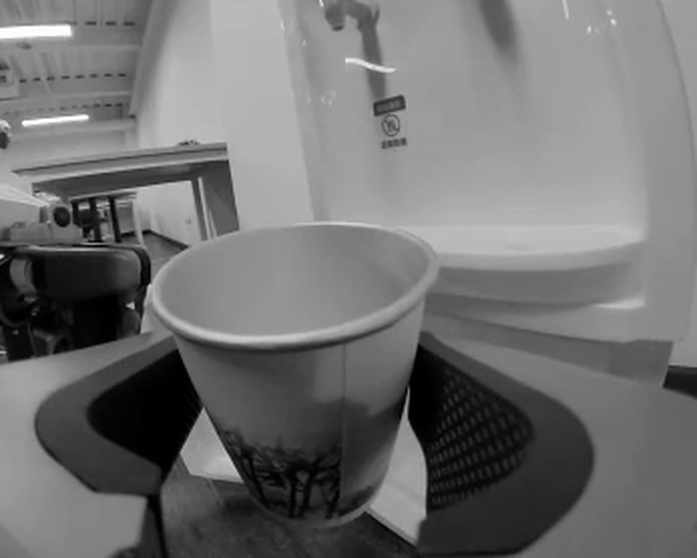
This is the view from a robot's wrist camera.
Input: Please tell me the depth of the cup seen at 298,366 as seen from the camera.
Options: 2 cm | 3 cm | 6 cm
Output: 6 cm
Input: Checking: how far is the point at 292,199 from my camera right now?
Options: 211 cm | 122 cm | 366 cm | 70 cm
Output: 70 cm
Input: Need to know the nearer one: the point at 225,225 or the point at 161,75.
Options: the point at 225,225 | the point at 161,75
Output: the point at 225,225
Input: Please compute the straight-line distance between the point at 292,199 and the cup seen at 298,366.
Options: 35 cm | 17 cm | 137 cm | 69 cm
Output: 69 cm
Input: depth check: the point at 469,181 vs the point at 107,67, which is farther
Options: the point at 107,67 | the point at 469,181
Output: the point at 107,67
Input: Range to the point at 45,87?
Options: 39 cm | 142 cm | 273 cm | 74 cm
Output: 273 cm
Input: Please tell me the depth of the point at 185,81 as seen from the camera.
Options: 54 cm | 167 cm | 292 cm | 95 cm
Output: 167 cm
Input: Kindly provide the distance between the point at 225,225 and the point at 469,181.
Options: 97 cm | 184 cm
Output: 184 cm
